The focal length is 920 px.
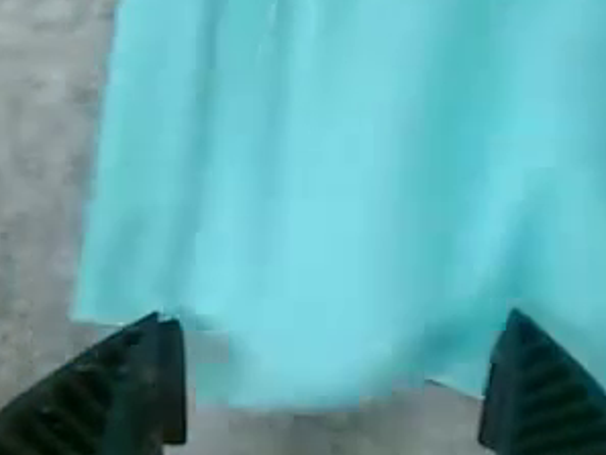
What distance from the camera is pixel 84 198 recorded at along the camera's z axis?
0.13 m

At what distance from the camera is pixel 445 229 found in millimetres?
133

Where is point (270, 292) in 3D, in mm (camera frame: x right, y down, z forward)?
(-5, 10, 136)

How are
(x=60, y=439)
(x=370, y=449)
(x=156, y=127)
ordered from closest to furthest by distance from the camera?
1. (x=60, y=439)
2. (x=156, y=127)
3. (x=370, y=449)

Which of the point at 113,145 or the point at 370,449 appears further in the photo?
the point at 370,449

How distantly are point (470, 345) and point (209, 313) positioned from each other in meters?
0.04

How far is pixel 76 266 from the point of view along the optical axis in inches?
5.43

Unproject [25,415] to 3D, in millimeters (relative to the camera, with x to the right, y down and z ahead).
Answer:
(-32, 21, 105)

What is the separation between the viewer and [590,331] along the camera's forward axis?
0.14 m

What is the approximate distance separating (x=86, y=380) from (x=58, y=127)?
1.44 inches

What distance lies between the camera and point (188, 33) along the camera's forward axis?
0.12 metres

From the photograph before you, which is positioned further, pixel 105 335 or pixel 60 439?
pixel 105 335

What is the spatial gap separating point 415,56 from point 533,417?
1.86 inches

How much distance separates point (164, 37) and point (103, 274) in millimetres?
39

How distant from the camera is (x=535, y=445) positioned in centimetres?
10.2

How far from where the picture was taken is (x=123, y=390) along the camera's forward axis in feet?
0.36

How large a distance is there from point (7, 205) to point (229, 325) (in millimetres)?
37

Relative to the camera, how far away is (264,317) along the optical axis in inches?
5.45

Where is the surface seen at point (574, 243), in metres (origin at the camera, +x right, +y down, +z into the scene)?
(0.038, 0.002, 0.134)

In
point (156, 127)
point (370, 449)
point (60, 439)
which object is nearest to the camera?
point (60, 439)

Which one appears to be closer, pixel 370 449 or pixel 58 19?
pixel 58 19

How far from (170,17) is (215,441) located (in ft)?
0.24

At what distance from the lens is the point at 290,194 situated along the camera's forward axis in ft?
0.42
